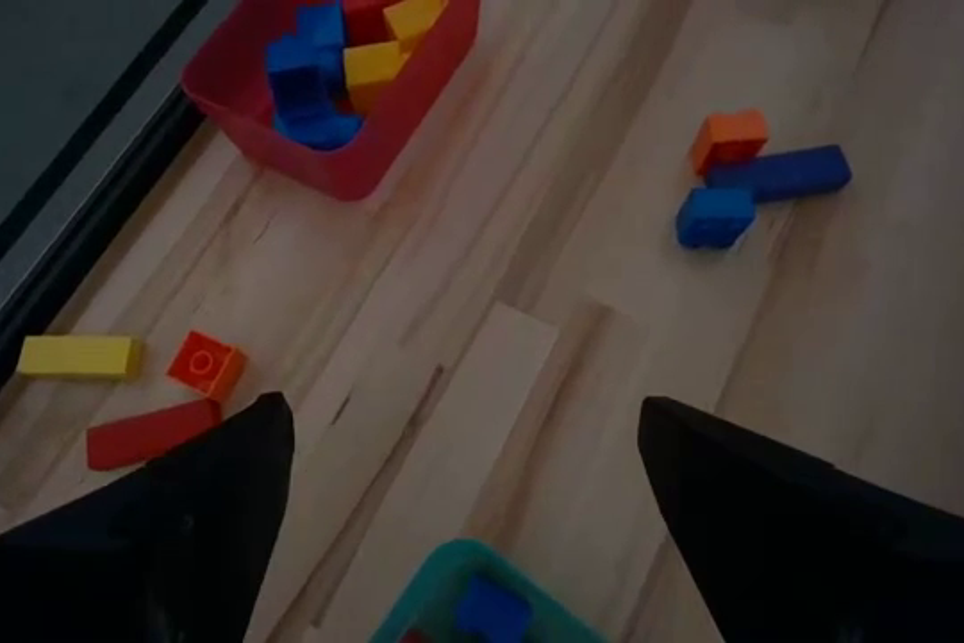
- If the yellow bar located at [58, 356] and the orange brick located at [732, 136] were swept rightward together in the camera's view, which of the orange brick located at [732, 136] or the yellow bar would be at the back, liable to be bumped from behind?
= the yellow bar
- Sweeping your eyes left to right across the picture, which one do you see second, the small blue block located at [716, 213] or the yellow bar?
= the small blue block
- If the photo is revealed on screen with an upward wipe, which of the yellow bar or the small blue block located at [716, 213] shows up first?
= the yellow bar
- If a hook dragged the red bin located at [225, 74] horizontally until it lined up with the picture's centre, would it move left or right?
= right
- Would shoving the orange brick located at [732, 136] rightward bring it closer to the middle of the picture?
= no
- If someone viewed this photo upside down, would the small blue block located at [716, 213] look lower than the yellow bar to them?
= yes
